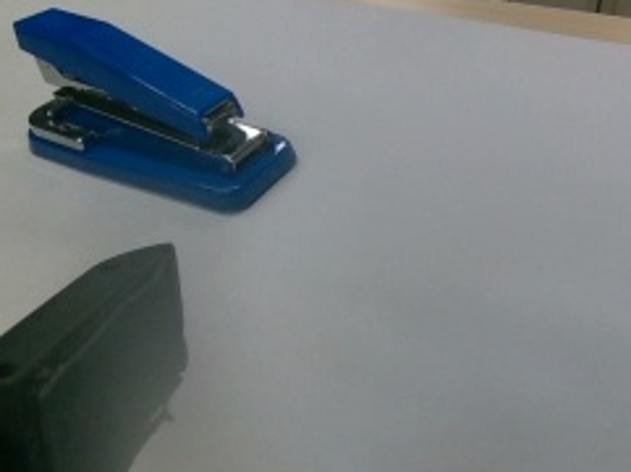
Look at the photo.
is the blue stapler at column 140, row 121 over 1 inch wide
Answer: Yes.
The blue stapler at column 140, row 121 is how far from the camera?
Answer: 25 centimetres.
